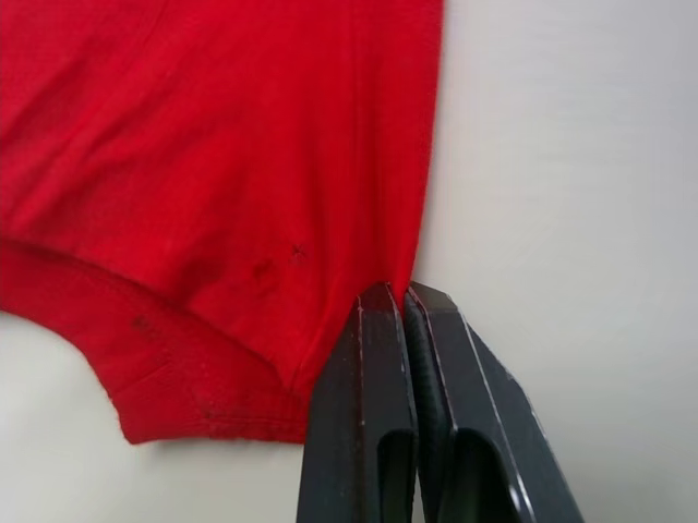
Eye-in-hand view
- So how far away from us is point <445, 68> in this picture?
a. 9.9 cm
b. 5.2 cm
c. 18.7 cm
- a.
- Find the distance between point <216, 211> and the camera.
a. 6.7 cm
b. 17.8 cm
c. 10.9 cm
d. 4.1 cm
- c.
- Point <490, 61> and point <445, 68>: distance (cm)?
- 1.0 cm
- Okay, point <93, 64> versus point <124, 409>: which one's closer to the camera?
a. point <124, 409>
b. point <93, 64>
- a.
- Can you tell how far point <490, 61> is from the camera?
a. 9.7 cm
b. 17.1 cm
- a.
